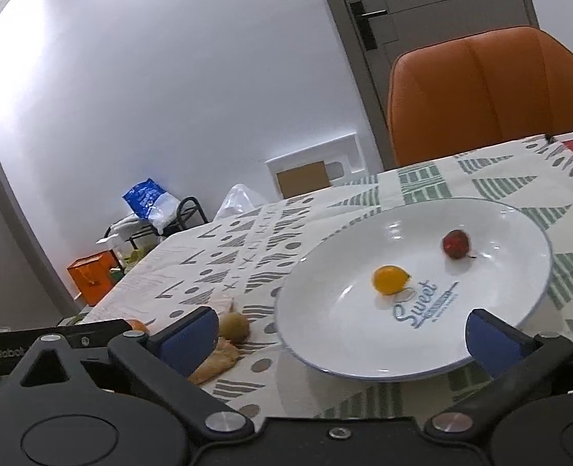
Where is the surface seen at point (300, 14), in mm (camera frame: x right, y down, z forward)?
(37, -970, 1529)

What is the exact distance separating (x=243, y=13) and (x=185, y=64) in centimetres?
39.5

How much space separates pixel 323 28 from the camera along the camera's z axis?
1536 mm

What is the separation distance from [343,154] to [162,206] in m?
0.986

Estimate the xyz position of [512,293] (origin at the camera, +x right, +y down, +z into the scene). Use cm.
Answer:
(14.9, 4.2, 22.4)

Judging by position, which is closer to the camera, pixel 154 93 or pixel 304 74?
pixel 304 74

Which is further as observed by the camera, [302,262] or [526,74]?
[526,74]

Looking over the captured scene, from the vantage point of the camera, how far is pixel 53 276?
2458 mm

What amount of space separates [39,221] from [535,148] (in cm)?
297.7

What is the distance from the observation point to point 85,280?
2461mm

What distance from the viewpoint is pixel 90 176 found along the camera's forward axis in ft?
7.329

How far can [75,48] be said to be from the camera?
1857 millimetres

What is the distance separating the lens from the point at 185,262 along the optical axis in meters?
0.561

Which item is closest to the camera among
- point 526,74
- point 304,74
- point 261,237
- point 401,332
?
point 401,332

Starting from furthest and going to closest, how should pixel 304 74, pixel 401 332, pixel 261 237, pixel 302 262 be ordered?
pixel 304 74
pixel 261 237
pixel 302 262
pixel 401 332

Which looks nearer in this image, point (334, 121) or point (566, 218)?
point (566, 218)

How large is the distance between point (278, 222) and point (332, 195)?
3.41 inches

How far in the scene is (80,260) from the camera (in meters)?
2.507

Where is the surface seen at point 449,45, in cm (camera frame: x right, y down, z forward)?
(34.3, -40.6, 71.0)

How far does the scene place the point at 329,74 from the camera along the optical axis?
5.337 feet

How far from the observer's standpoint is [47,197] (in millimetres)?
2428

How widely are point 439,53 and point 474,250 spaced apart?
599mm

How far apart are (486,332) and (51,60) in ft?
8.665
